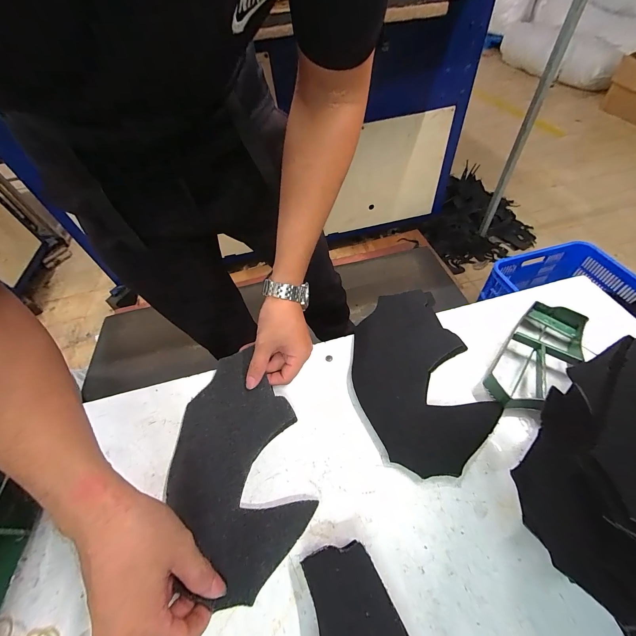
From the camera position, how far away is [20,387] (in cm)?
23.7

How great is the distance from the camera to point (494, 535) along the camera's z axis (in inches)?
11.17

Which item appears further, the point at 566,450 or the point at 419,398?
the point at 419,398

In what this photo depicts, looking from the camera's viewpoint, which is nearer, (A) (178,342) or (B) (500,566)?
(B) (500,566)

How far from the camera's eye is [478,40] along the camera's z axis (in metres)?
1.084

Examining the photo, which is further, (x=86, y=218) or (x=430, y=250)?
(x=430, y=250)

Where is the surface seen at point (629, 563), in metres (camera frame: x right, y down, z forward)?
(0.187, 0.147, 0.172)

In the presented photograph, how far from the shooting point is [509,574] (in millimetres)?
265

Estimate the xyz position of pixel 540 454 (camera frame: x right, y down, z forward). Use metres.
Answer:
(0.185, 0.113, 0.239)

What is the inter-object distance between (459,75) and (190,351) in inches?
62.29

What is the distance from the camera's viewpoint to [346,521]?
0.303m

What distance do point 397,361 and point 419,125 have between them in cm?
128.7

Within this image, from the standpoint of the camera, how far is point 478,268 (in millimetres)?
1517

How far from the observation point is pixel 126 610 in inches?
8.24

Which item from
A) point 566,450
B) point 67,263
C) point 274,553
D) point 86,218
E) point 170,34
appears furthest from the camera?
point 67,263

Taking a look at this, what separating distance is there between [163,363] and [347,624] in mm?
1159

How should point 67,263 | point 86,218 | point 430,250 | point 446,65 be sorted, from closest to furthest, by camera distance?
point 86,218
point 446,65
point 430,250
point 67,263

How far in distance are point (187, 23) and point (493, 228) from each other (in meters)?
1.783

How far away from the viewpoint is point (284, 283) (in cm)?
36.8

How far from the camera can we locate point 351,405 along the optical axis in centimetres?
37.6

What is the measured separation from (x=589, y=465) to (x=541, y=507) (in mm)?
51

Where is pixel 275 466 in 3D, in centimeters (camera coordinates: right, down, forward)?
(-5.1, 17.6, 34.1)

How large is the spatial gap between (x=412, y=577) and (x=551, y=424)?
191 mm
